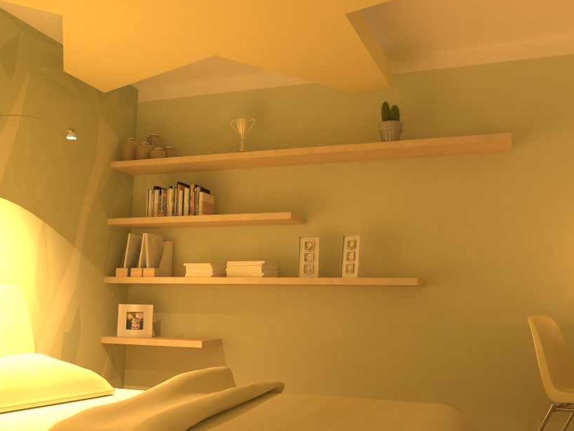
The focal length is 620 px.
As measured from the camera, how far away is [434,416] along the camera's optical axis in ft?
7.57

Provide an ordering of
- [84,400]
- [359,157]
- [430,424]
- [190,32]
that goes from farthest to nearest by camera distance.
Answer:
[359,157] → [190,32] → [84,400] → [430,424]

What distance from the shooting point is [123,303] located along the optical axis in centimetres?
441

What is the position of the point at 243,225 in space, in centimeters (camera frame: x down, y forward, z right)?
(7, 423, -30)

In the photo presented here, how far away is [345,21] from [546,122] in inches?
59.0

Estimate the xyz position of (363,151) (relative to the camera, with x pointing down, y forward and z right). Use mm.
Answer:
(-388, 3773, 459)

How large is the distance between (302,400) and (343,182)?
1792mm

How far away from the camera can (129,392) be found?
117 inches

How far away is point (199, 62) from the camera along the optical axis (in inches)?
163

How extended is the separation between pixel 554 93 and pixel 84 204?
298 centimetres

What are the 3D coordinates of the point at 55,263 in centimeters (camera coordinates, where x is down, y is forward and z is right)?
(29, 374, -140)

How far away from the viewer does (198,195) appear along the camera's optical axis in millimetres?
4136

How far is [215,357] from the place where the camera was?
13.7 feet

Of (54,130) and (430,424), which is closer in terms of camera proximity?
(430,424)

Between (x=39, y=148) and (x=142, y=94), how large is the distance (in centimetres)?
122

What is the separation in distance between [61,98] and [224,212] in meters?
1.29

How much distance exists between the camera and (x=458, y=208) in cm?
382

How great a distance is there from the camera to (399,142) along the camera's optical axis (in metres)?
3.68

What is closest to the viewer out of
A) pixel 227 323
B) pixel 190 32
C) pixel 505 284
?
pixel 190 32

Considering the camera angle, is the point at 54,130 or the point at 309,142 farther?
the point at 309,142

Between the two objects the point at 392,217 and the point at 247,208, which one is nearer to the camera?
the point at 392,217

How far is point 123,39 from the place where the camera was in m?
3.18

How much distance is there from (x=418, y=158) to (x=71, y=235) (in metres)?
2.23
